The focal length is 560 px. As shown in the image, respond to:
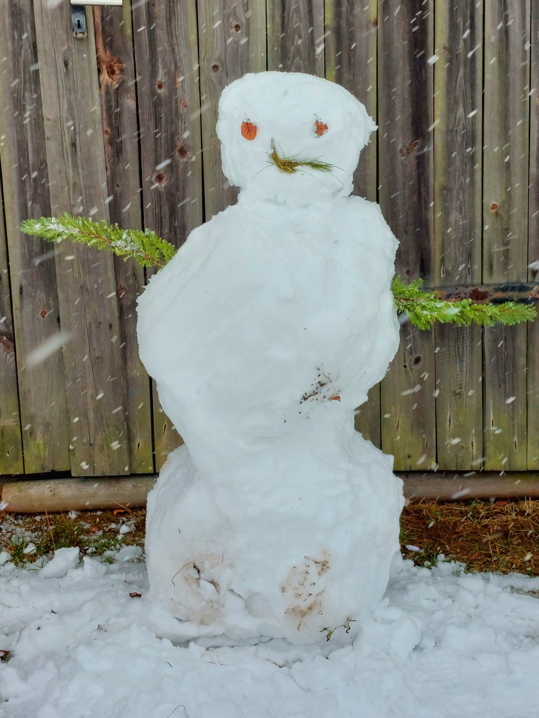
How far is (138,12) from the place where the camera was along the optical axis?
2.49 meters

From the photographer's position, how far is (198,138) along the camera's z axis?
8.45ft

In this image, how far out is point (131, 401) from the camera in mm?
2807

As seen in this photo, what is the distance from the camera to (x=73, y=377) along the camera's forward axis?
109 inches

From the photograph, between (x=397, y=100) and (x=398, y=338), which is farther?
(x=397, y=100)

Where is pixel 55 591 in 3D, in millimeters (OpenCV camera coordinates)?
(-830, 902, 2186)

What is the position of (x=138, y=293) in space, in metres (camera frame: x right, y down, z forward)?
(-0.63, -0.31, 2.69)

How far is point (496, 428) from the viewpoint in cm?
287

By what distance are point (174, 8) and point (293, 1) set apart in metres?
0.53

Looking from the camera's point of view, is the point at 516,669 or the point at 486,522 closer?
the point at 516,669

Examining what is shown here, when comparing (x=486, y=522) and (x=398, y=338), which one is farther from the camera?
(x=486, y=522)

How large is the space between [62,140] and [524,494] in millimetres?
2863

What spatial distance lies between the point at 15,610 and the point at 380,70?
271cm

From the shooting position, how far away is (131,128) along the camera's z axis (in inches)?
101

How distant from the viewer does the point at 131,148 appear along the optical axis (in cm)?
258

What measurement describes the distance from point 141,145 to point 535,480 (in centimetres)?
257

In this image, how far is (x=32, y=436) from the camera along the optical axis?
285 cm

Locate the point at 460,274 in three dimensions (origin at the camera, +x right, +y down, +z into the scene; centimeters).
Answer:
(91, -40, 269)

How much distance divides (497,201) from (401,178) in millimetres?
472

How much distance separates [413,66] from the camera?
255 centimetres

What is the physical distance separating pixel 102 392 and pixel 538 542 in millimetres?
2170
